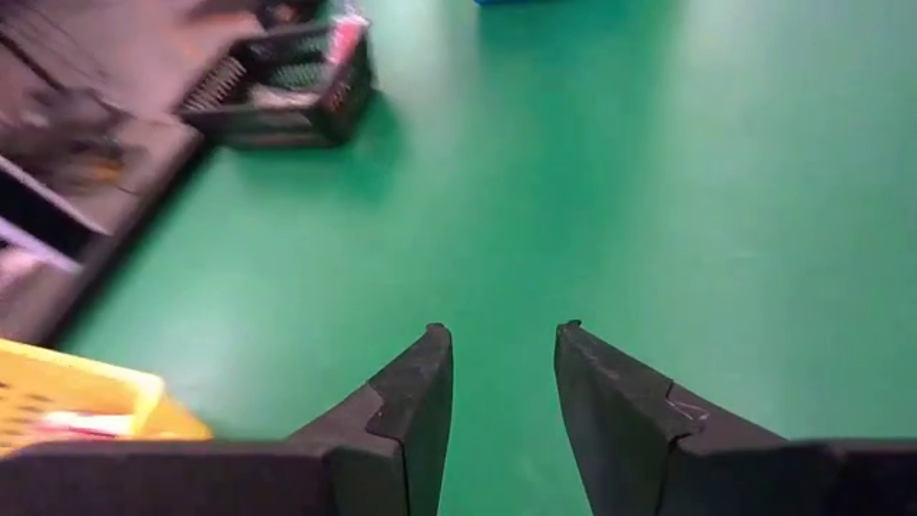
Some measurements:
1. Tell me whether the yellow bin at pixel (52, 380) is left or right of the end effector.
Hmm, left.
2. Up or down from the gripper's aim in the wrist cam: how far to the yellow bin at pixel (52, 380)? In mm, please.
Just 95 millimeters down.
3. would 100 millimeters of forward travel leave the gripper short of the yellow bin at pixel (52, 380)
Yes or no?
Yes.
